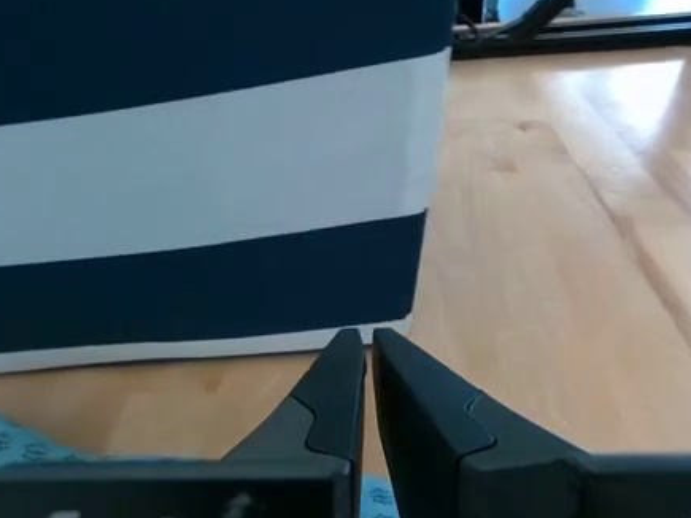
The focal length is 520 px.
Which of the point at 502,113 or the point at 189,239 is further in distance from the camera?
the point at 502,113

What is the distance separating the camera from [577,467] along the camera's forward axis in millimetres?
38

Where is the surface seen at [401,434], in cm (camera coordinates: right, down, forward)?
(0.9, 2.8, 8.4)

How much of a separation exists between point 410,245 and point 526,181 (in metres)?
0.244

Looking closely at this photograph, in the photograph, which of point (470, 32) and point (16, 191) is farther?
point (470, 32)

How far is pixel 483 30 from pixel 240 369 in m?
0.603

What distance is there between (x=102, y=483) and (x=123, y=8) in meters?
0.128

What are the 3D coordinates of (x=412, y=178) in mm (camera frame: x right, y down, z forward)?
(22, -27, 173)

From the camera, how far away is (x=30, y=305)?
0.207 meters

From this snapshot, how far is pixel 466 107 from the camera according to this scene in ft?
1.747

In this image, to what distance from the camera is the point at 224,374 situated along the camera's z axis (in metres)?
0.266

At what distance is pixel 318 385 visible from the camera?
78mm

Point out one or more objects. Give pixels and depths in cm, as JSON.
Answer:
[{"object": "bin", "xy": [121, 172], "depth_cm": 16.0}]

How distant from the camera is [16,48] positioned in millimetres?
131

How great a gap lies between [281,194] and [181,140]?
0.121 feet

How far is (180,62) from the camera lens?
137mm

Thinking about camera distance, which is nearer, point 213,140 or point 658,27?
point 213,140

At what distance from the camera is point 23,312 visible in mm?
211
